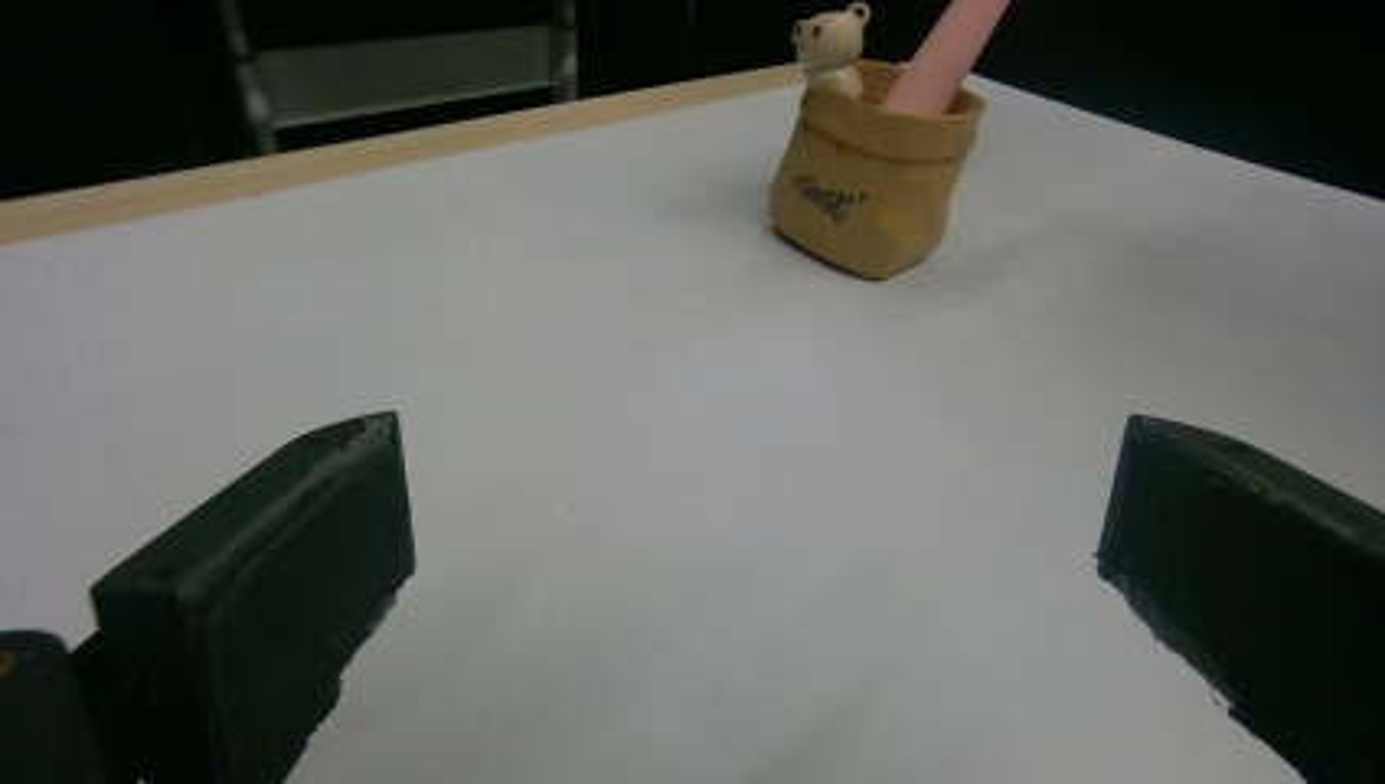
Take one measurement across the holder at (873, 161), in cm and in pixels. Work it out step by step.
Physical size ≈ 7.5 cm
Edge pixels: (791, 142), (949, 194)
Size in pixels = √((949 − 791)² + (194 − 142)²) = 166 px
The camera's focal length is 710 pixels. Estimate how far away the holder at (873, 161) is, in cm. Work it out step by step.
Distance = focal length × physical size ÷ size in pixels = 710 × 7.5 ÷ 166 = 32.1 cm
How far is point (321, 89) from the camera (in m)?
1.502
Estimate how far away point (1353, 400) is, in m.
0.302
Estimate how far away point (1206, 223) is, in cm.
43.9
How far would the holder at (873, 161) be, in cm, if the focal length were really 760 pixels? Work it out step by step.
Distance = focal length × physical size ÷ size in pixels = 760 × 7.5 ÷ 166 = 34.3 cm
